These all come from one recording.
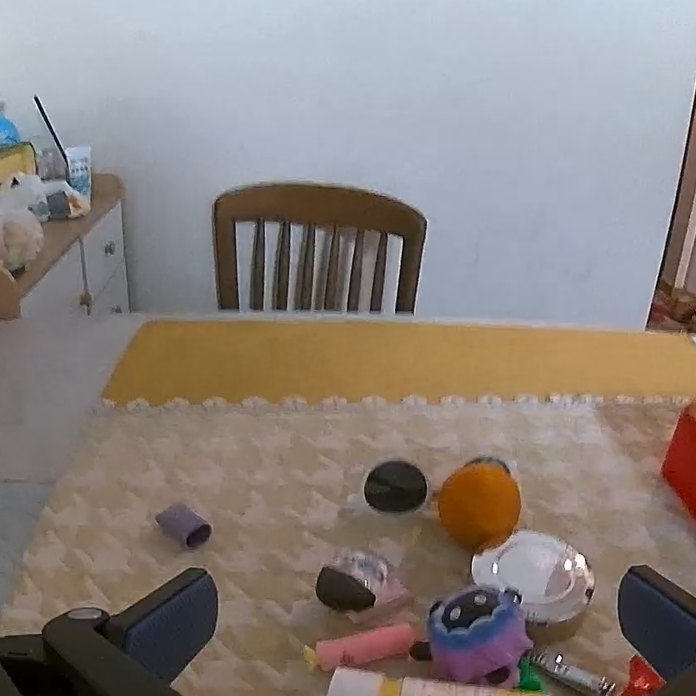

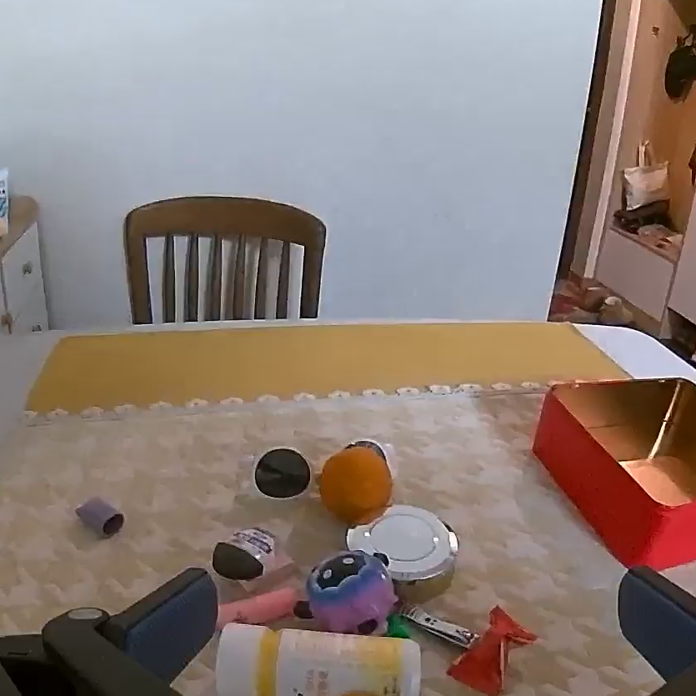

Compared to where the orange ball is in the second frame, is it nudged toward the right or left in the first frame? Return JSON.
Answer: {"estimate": "right"}
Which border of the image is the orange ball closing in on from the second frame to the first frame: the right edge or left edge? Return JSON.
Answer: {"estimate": "right edge"}
